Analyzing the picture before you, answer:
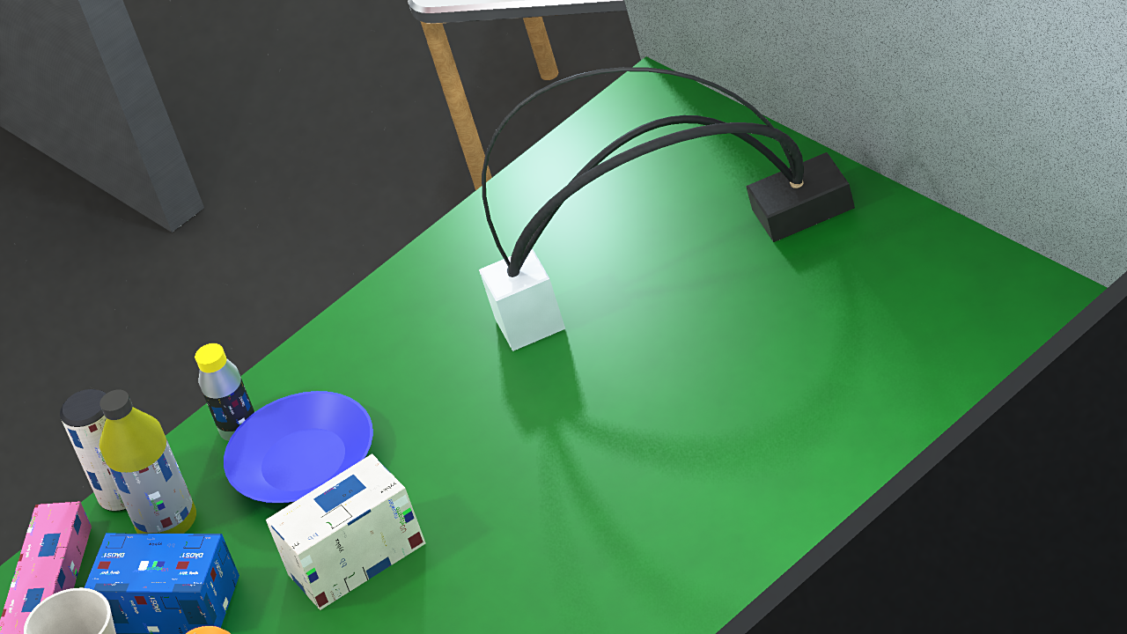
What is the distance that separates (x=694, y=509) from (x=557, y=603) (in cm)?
16.9

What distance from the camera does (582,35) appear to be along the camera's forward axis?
5.85 m

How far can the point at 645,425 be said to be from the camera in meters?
3.84

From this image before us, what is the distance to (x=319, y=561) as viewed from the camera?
3.72m

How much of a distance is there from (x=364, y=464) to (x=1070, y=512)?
0.81 meters

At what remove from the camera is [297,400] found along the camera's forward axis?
3954 mm

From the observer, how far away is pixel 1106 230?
3.76m

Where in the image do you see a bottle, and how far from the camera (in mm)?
(143, 468), 3807 mm

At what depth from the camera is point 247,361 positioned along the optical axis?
17.962 feet

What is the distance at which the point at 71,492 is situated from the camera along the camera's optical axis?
17.575 ft

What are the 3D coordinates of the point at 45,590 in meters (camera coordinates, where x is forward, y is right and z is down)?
(3.806, -0.521, 0.275)

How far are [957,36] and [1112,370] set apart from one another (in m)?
0.62

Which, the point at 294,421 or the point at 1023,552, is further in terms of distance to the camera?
the point at 294,421

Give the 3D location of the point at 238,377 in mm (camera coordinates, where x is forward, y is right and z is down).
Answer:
(3923, -337, 62)

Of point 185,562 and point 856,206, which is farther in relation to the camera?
point 856,206

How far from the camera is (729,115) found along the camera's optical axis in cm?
416.2

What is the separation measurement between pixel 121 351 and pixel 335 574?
6.154 feet

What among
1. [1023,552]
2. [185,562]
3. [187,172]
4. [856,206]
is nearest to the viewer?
[1023,552]
